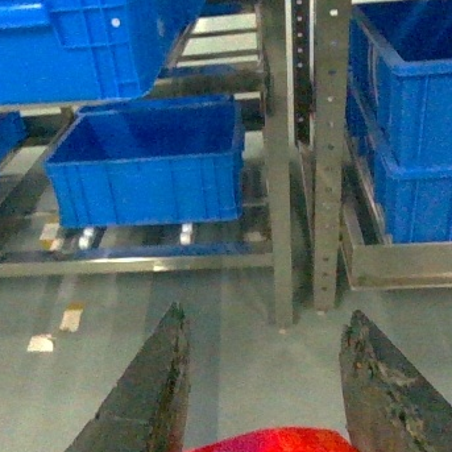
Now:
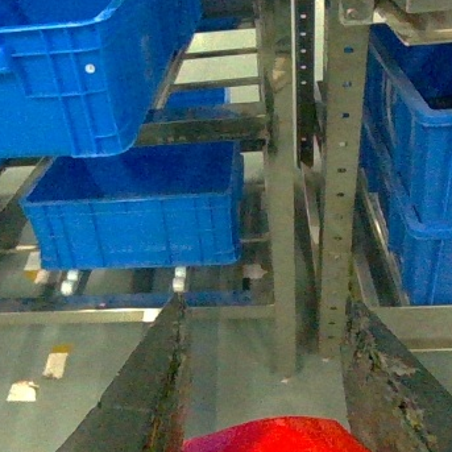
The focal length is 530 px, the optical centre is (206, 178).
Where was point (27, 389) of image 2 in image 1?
[45, 341]
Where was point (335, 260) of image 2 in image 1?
[326, 211]
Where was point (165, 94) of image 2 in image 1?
[174, 62]
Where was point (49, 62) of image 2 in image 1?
[82, 17]
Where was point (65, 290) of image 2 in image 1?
[82, 244]
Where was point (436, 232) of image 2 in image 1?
[413, 173]
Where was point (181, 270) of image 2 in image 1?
[187, 227]
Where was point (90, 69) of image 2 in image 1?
[115, 22]
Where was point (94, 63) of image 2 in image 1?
[119, 18]
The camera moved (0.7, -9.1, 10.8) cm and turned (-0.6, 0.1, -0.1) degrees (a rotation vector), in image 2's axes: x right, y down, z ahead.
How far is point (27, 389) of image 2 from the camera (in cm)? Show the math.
Same point in image 1: (45, 341)
Lens distortion: small
Without the rotation = (45, 341) rotated by (0.6, -0.1, 0.1) degrees = (44, 335)
Disparity in y = 335 − 389 = -54 px
Pixels from centre = 335 − 178 = 157 px
Depth = (focal length × move down − pixels from centre × move ahead) ÷ disparity = (530 × (-9.1) − 157 × 10.8) ÷ (-54) = (-4823 − 1695.6) ÷ (-54) = -6518.6 ÷ (-54) = 120.7 cm
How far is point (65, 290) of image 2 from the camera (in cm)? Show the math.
Same point in image 1: (82, 244)
Lens distortion: small
Without the rotation = (82, 244) rotated by (0.6, -0.1, 0.1) degrees = (81, 238)
Disparity in y = 238 − 290 = -52 px
Pixels from centre = 238 − 178 = 60 px
Depth = (focal length × move down − pixels from centre × move ahead) ÷ disparity = (530 × (-9.1) − 60 × 10.8) ÷ (-52) = (-4823 − 648) ÷ (-52) = -5471 ÷ (-52) = 105.2 cm
